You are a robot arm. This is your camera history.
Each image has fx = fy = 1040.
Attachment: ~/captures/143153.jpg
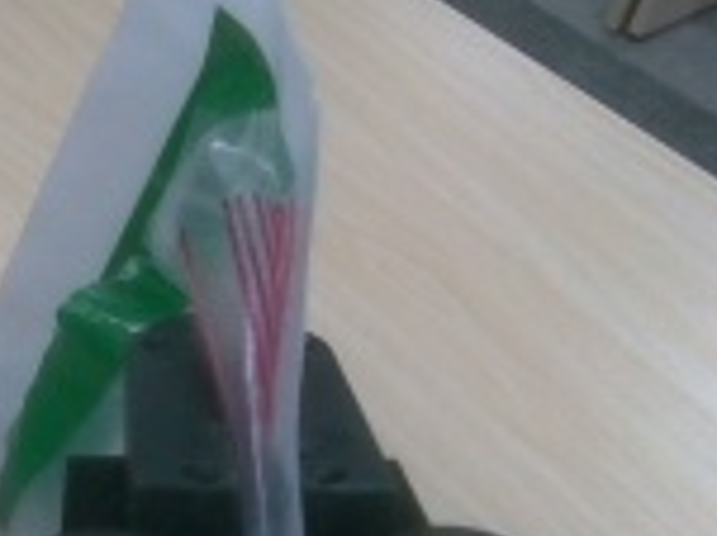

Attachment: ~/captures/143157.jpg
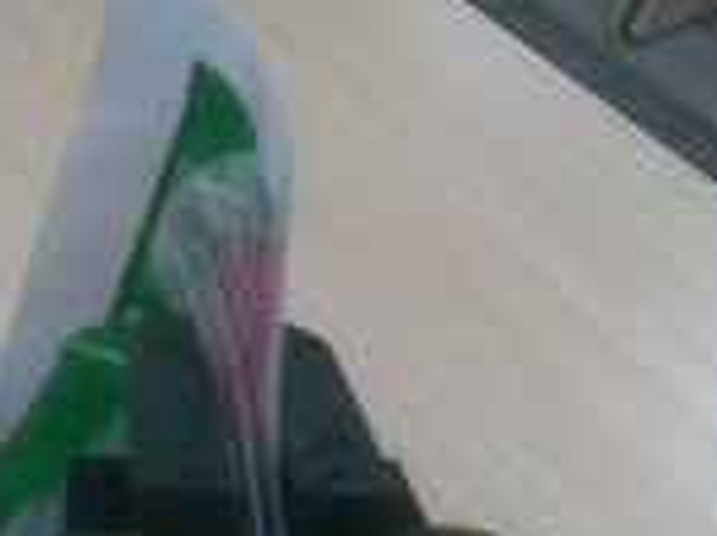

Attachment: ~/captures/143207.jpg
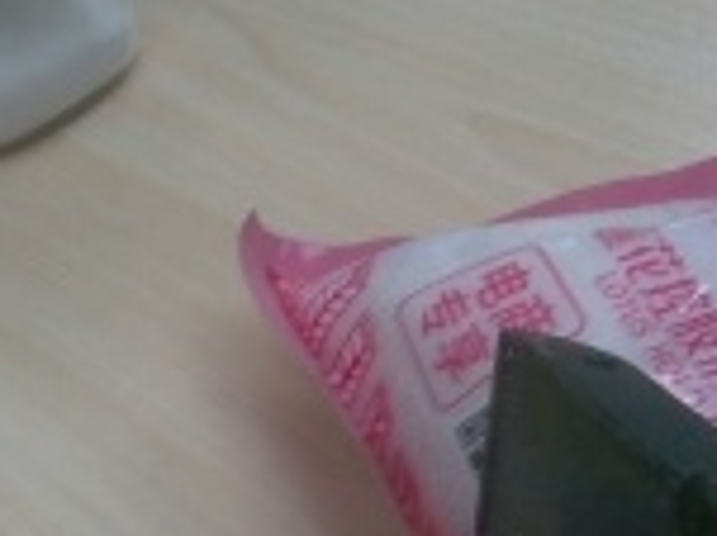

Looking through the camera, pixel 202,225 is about 24.0 centimetres away.
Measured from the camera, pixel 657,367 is 14.4 centimetres away.
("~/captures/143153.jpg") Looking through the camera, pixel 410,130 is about 49.4 centimetres away.
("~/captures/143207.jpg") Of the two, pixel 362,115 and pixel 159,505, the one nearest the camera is pixel 159,505.
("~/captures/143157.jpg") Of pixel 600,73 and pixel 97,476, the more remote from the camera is pixel 600,73.
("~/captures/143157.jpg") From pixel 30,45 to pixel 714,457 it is 32.9 centimetres.
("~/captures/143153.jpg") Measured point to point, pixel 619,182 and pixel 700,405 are 12.4 centimetres apart.
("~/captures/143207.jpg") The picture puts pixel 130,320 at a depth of 21.7 centimetres.
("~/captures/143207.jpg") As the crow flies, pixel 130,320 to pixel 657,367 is 11.2 centimetres.
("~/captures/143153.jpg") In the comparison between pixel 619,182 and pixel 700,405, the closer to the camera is pixel 700,405.
